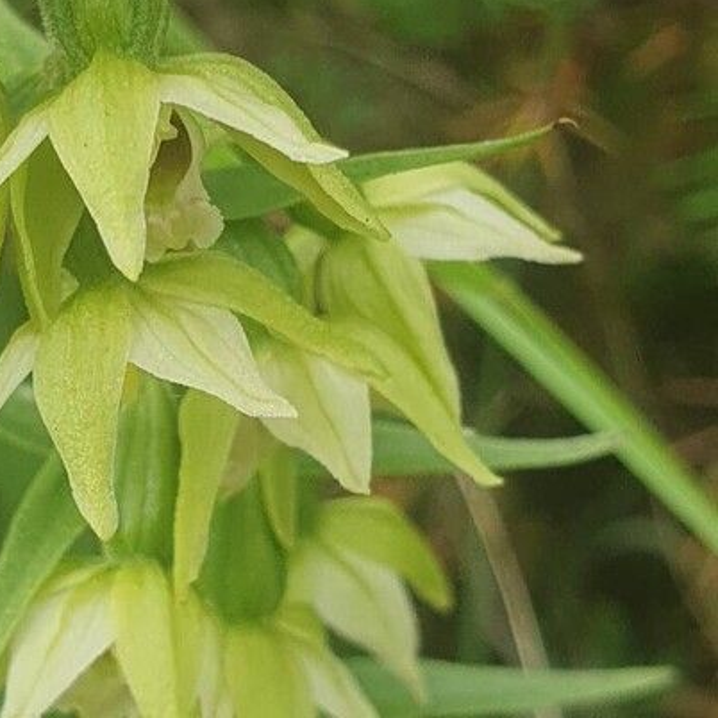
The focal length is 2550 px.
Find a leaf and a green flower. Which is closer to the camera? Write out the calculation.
Leaf: at (359, 168), depth ~ 16.7 cm
Green flower: at (149, 163), depth ~ 14.3 cm
Compare the depths: 14.3 < 16.7
Answer: green flower
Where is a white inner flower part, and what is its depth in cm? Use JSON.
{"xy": [179, 192], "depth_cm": 15.4}
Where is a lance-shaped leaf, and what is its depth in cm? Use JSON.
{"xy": [508, 688], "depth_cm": 19.3}
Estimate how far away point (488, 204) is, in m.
0.178
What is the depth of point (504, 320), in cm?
21.7
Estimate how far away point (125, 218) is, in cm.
14.1
